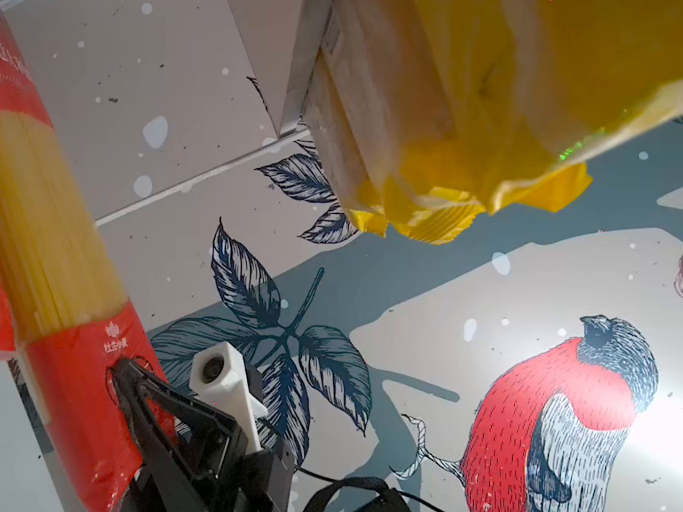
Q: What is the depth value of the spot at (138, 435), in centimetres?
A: about 21.2 cm
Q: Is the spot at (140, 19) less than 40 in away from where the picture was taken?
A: yes
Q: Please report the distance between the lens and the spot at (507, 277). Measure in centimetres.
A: about 60.4 cm
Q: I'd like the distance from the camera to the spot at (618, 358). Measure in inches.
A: about 24.6 in
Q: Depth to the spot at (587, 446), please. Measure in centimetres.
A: about 62.3 cm
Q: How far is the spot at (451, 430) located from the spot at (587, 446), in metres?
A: about 0.150 m
